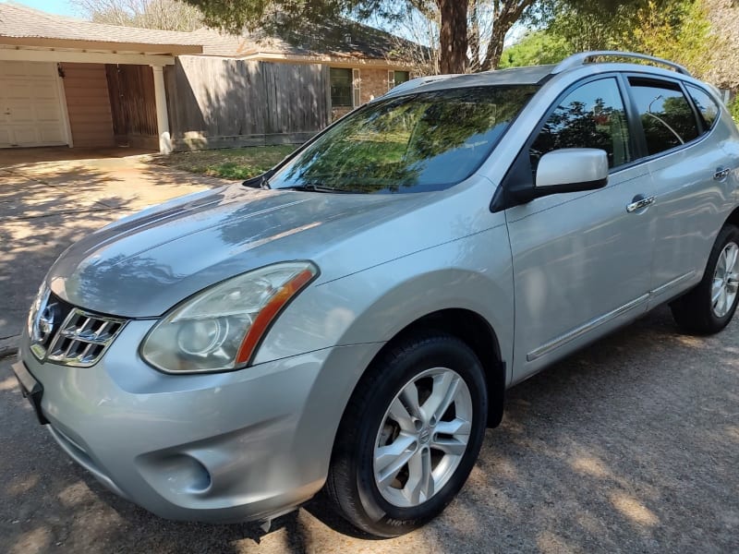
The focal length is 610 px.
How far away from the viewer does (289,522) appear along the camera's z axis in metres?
2.47

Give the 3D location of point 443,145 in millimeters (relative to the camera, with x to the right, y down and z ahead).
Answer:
(356, -630, 2904)

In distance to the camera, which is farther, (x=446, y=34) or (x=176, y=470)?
(x=446, y=34)

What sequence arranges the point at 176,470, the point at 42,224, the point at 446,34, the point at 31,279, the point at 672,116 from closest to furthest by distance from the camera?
the point at 176,470 → the point at 672,116 → the point at 31,279 → the point at 42,224 → the point at 446,34

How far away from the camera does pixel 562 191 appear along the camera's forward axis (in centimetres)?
254

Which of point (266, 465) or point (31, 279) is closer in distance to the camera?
point (266, 465)

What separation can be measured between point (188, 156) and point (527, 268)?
43.3 ft

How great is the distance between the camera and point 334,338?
75.3 inches

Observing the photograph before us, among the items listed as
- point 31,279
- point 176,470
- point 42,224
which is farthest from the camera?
point 42,224

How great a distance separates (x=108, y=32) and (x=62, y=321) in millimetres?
14834

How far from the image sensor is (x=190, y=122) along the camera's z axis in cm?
1529

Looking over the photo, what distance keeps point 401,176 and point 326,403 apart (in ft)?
4.23

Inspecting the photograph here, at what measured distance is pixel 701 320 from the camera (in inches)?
162

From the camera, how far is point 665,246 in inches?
134

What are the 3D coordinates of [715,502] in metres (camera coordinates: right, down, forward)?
(1.44, 0.94, 2.53)

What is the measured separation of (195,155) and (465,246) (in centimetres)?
1339

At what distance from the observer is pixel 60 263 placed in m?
2.62

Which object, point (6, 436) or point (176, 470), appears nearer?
point (176, 470)

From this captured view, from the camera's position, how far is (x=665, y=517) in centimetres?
244

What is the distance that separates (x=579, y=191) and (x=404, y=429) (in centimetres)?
131

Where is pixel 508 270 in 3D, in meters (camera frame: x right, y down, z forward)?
(0.57, -0.03, 2.49)

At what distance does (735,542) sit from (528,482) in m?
0.79

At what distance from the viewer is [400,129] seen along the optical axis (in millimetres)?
3291
